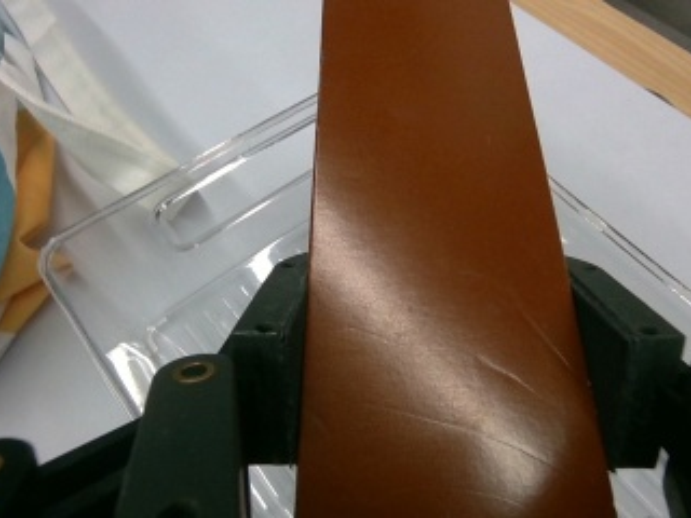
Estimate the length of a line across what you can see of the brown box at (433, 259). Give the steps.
Actual size ≈ 4.6 cm
Opposite edges: (312, 259), (564, 259)
Size in pixels = 564 − 312 = 252 px
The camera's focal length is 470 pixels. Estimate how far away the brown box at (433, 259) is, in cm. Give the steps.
Distance from the camera = focal length × actual size ÷ size in pixels = 470 × 4.6 ÷ 252 = 8.6 cm
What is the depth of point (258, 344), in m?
0.068
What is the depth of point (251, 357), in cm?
6.8
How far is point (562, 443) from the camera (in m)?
0.071
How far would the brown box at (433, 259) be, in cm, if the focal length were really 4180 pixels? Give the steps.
Distance from the camera = focal length × actual size ÷ size in pixels = 4180 × 4.6 ÷ 252 = 76.3 cm
